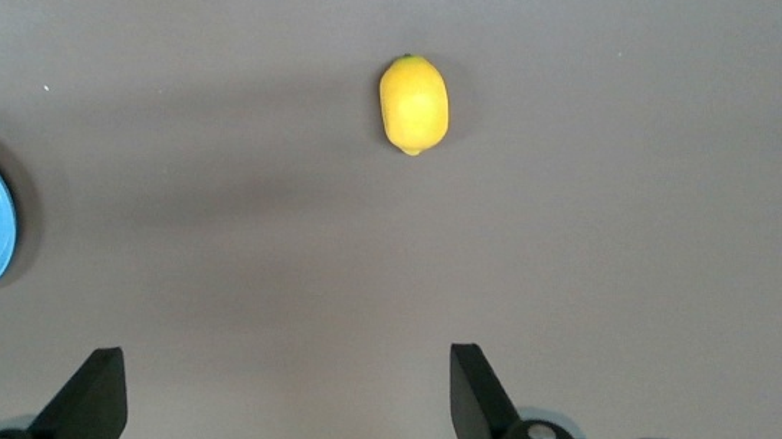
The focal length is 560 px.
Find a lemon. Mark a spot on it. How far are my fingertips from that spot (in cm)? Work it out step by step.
Where the fingertips would meet: at (288, 356), depth ≈ 16.4 cm
Lemon: at (412, 87), depth ≈ 49.3 cm
Ahead = object depth − fingertip depth = 49.3 − 16.4 = 32.9 cm
Right of the fingertips ≈ 8.8 cm
Down from the fingertips ≈ -11.8 cm
Straight-line distance = √(ahead² + right² + down²) = √(32.9² + 8.8² + (-11.8)²) = 36.0 cm
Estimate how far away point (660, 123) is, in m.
0.532
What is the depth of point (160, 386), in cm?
64.7
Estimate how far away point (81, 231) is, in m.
0.602
